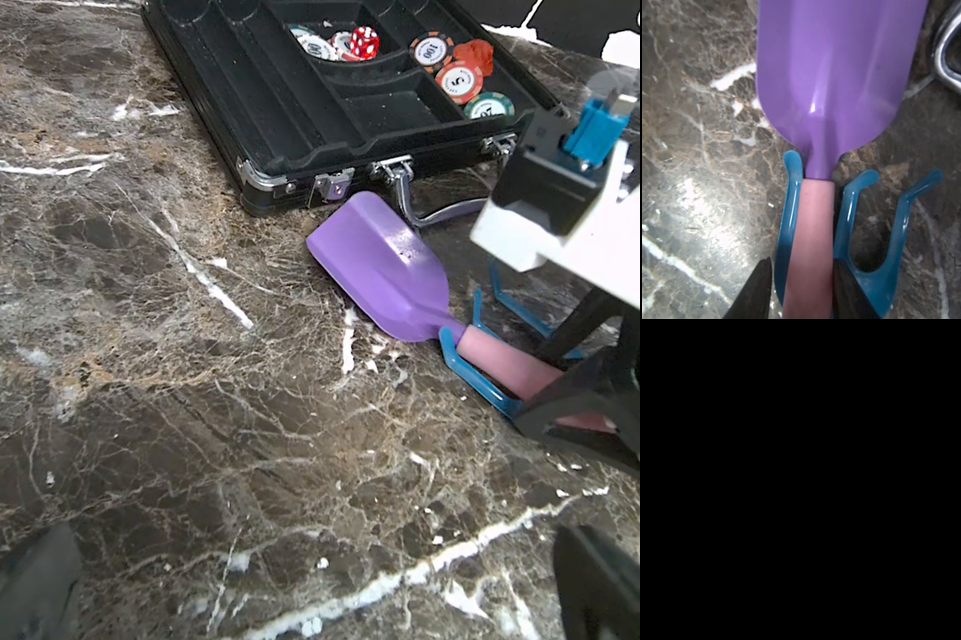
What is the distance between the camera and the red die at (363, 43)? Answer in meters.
0.387
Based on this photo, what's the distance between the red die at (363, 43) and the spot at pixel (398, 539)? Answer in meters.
0.342
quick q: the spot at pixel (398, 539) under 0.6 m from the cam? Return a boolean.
true
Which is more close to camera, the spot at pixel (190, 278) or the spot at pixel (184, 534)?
spot at pixel (184, 534)
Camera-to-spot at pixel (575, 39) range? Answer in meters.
0.585
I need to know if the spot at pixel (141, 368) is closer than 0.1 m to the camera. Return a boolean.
false
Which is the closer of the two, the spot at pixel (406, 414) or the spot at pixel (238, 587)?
spot at pixel (238, 587)
